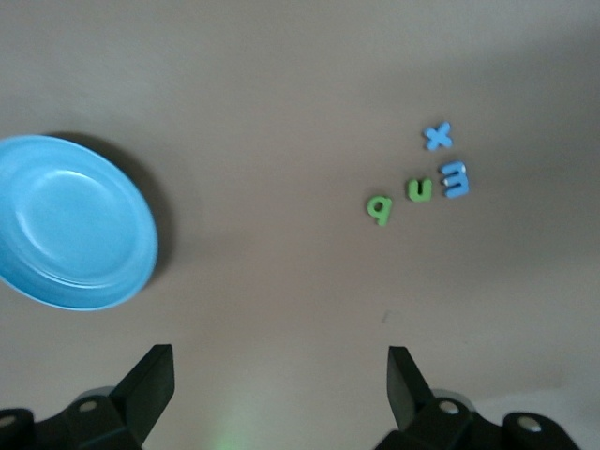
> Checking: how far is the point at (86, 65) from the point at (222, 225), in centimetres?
20.2cm
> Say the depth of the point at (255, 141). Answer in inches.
14.7in
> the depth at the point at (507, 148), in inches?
15.0in
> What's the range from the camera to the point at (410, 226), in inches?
16.2in
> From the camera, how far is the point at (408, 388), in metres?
0.117m
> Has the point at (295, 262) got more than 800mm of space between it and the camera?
no
